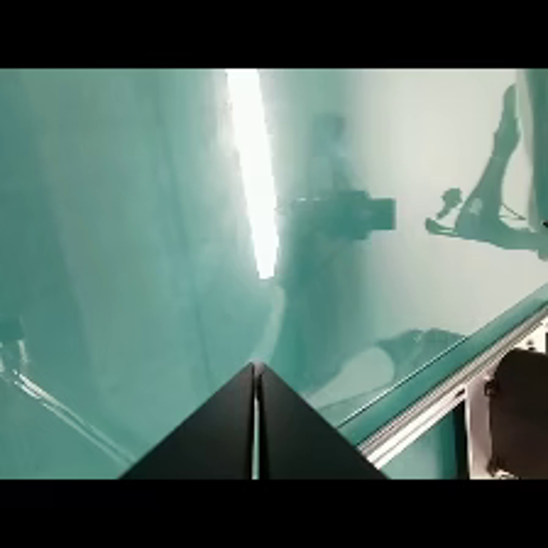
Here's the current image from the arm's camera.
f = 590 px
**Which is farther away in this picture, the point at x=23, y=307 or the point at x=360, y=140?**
the point at x=360, y=140

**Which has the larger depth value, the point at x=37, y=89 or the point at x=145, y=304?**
the point at x=145, y=304

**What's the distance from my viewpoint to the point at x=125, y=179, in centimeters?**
around 34.1 cm

